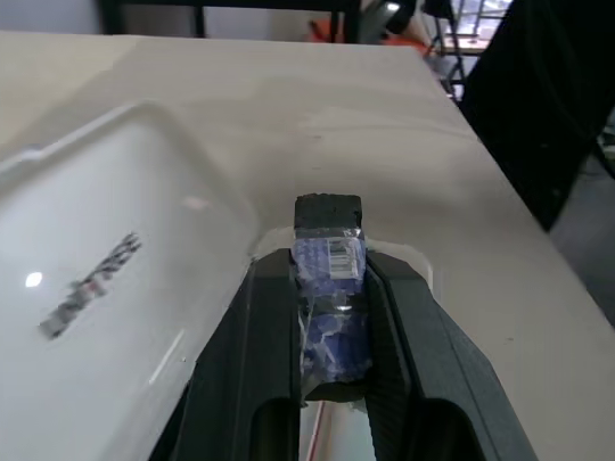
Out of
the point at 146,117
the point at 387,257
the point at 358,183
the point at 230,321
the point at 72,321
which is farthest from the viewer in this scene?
the point at 358,183

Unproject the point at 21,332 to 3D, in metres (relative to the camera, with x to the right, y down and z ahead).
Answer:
(-0.080, 0.029, 0.121)

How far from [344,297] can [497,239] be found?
0.697 feet

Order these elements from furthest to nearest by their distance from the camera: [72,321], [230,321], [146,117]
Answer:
[146,117] → [72,321] → [230,321]

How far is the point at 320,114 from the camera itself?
0.432 m

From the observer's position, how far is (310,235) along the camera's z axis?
0.095m

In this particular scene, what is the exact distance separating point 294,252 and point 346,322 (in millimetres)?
19

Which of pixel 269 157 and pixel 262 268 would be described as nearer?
pixel 262 268

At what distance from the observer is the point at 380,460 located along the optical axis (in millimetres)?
73

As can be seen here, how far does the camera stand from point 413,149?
1.229 ft

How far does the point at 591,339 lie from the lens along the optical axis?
8.03 inches

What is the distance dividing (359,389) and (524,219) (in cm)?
25.1

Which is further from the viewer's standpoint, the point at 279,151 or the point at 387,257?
the point at 279,151

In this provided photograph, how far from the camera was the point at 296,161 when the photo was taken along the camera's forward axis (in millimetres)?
346

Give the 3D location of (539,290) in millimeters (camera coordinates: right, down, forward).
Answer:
(119, 31, 231)

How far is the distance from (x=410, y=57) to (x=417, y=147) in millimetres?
311

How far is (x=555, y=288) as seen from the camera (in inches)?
9.17

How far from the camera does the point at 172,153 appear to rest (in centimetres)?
19.8

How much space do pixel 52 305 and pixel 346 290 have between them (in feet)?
0.317

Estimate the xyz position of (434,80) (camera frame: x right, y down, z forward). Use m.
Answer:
(0.154, -0.183, 0.547)

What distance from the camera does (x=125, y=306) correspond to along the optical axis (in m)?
0.156

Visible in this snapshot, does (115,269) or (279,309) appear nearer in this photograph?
(279,309)
